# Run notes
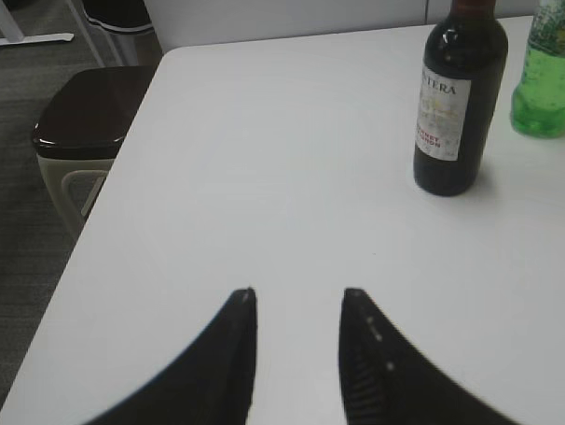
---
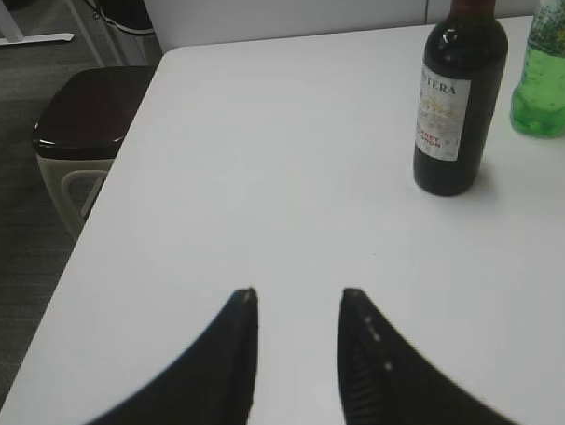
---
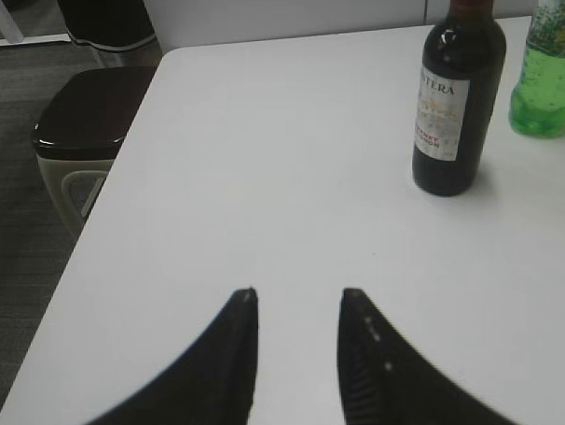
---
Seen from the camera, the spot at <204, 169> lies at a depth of 525 mm.
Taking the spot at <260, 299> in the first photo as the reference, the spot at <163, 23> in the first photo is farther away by 269 mm.
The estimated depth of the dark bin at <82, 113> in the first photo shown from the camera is 998 mm.
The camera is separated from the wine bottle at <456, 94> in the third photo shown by 368 mm.
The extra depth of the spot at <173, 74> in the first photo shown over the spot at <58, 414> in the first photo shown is 300 mm.
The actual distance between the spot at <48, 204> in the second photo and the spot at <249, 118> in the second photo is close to 1189 mm.
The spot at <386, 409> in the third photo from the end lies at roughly 72 mm from the camera.
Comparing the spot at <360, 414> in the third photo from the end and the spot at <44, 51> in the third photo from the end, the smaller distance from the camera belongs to the spot at <360, 414> in the third photo from the end.
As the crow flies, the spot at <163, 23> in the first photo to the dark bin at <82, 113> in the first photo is 415 mm.
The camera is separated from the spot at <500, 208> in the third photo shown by 439 mm.
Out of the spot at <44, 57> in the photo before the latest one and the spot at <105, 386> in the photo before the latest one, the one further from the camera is the spot at <44, 57> in the photo before the latest one.
